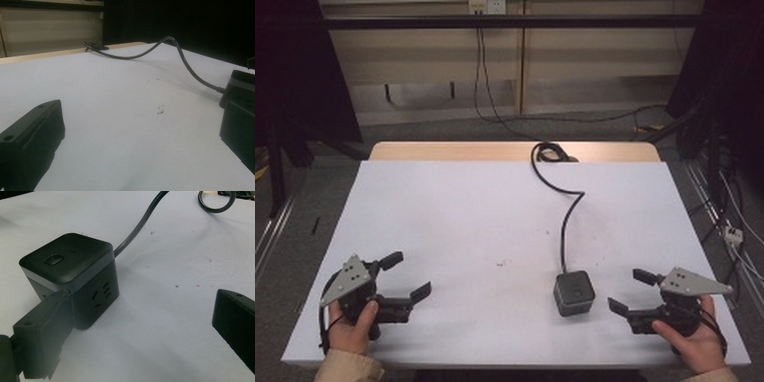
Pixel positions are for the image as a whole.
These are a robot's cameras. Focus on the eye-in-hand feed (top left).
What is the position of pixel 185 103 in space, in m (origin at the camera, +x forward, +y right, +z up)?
(0.303, 0.101, -0.015)

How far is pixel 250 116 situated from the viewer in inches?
2.82

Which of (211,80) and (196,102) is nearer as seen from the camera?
(196,102)

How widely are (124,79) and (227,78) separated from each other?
27.5 cm

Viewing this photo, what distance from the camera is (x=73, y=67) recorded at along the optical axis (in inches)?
14.89

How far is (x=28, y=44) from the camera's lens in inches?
52.72

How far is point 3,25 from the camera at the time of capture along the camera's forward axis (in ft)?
3.849

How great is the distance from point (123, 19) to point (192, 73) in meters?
1.088

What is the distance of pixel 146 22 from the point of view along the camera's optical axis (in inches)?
40.76

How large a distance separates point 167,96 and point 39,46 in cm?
140.7

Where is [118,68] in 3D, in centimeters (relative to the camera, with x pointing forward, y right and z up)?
(40.5, -2.2, 6.3)

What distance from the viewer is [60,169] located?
164 mm

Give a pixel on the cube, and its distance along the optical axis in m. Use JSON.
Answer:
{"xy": [246, 88], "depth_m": 0.268}

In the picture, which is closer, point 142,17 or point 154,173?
point 154,173

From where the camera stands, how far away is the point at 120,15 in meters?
1.321

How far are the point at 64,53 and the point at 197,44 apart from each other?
2.012 feet

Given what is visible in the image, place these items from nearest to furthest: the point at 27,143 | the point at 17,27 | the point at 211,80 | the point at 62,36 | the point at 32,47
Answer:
the point at 27,143
the point at 211,80
the point at 17,27
the point at 32,47
the point at 62,36

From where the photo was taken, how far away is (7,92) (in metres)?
0.263
